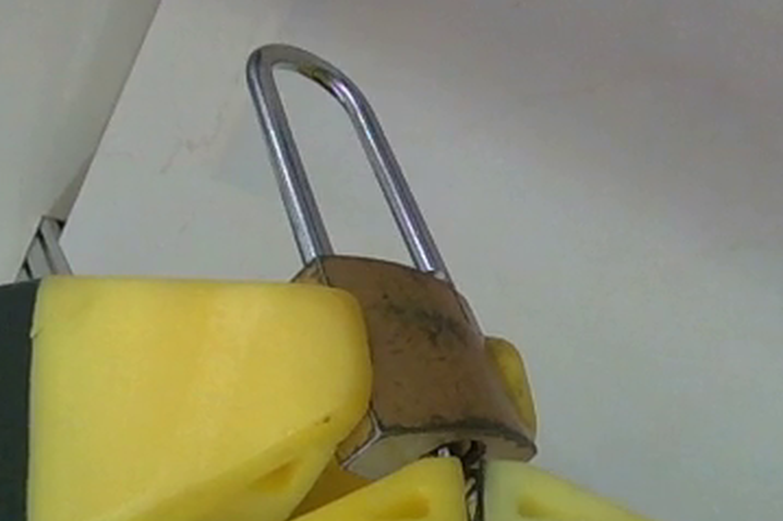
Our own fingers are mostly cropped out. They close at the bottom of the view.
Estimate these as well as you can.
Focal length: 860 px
**From the wrist camera view, how far is the brass padlock from the fingertips?**
0.012 m

